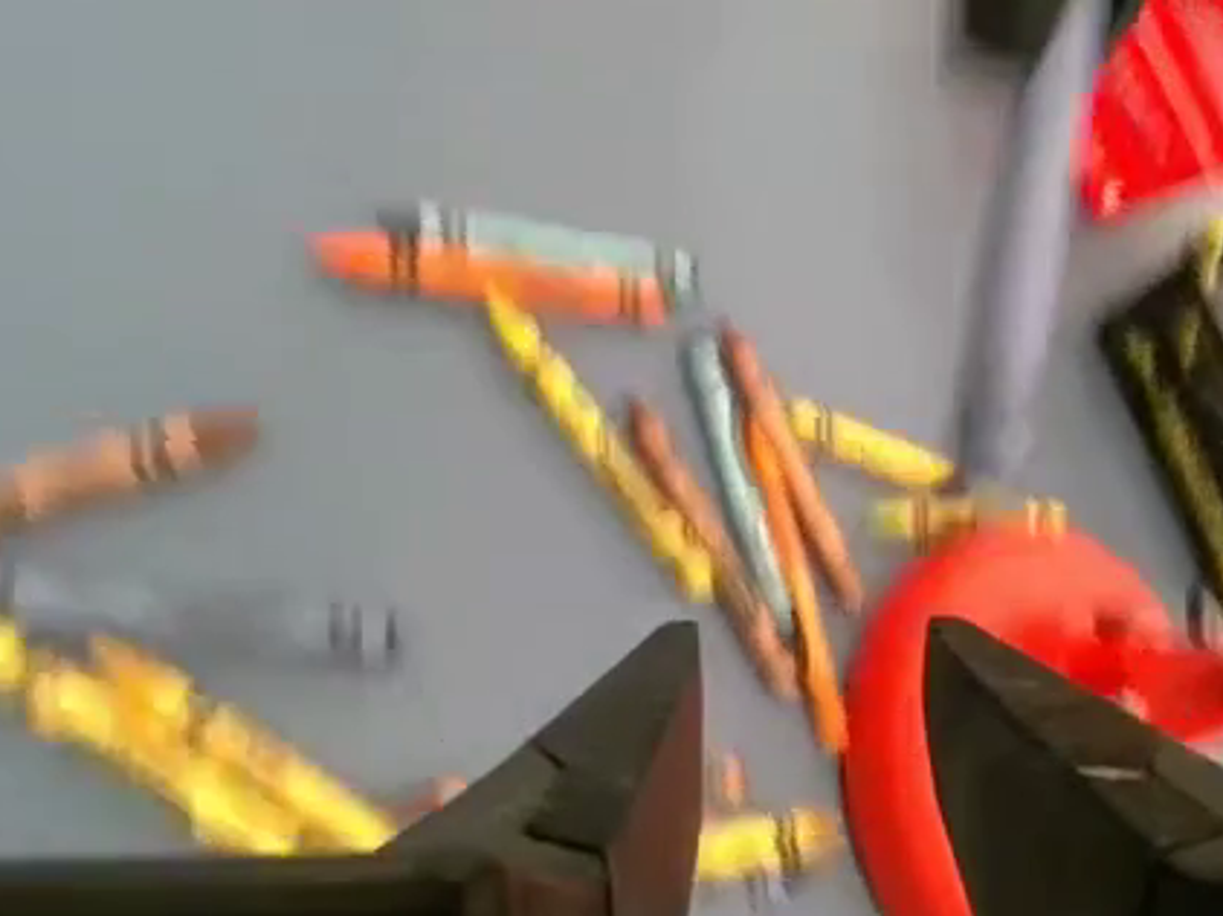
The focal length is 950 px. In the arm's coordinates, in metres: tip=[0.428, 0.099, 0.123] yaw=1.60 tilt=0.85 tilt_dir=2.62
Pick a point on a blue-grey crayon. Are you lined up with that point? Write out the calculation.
Blue-grey crayon: at (268, 624)
Going straight down, the gripper lands at: (481, 759)
Error right in the image ≈ -0.048 m
Error up in the image ≈ 0.023 m
Image right, in the arm's axes = (cos(yaw), sin(yaw)) = (cos(1.60), sin(1.60)) = (-0.029, 1.000)
Image up, in the arm's axes = (-sin(yaw), cos(yaw)) = (-1.000, -0.029)
Move = error right × image right + error up × image up = -0.048 × (-0.029, 1.000) + 0.023 × (-1.000, -0.029) = (-0.022, -0.049) m
New position = tip + move = (0.428, 0.099) + (-0.022, -0.049) = (0.406, 0.050) m
Length of the move = √((-0.022)² + (-0.049)²) = 0.054 m
Lined up (within 0.02 m)? 0.054 ≥ 0.02, so no
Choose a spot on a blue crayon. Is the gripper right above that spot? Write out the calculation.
Blue crayon: at (711, 392)
Going straight down, the gripper lands at: (481, 759)
Error right in the image ≈ 0.055 m
Error up in the image ≈ 0.102 m
Image right, in the arm's axes = (cos(yaw), sin(yaw)) = (cos(1.60), sin(1.60)) = (-0.029, 1.000)
Image up, in the arm's axes = (-sin(yaw), cos(yaw)) = (-1.000, -0.029)
Move = error right × image right + error up × image up = 0.055 × (-0.029, 1.000) + 0.102 × (-1.000, -0.029) = (-0.104, 0.052) m
New position = tip + move = (0.428, 0.099) + (-0.104, 0.052) = (0.324, 0.151) m
Length of the move = √((-0.104)² + 0.052²) = 0.116 m
Lined up (within 0.02 m)? 0.116 ≥ 0.02, so no
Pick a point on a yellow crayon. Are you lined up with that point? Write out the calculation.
Yellow crayon: at (563, 395)
Going straight down, the gripper lands at: (481, 759)
Error right in the image ≈ 0.011 m
Error up in the image ≈ 0.089 m
Image right, in the arm's axes = (cos(yaw), sin(yaw)) = (cos(1.60), sin(1.60)) = (-0.029, 1.000)
Image up, in the arm's axes = (-sin(yaw), cos(yaw)) = (-1.000, -0.029)
Move = error right × image right + error up × image up = 0.011 × (-0.029, 1.000) + 0.089 × (-1.000, -0.029) = (-0.089, 0.008) m
New position = tip + move = (0.428, 0.099) + (-0.089, 0.008) = (0.339, 0.107) m
Length of the move = √((-0.089)² + 0.008²) = 0.089 m
Lined up (within 0.02 m)? 0.089 ≥ 0.02, so no
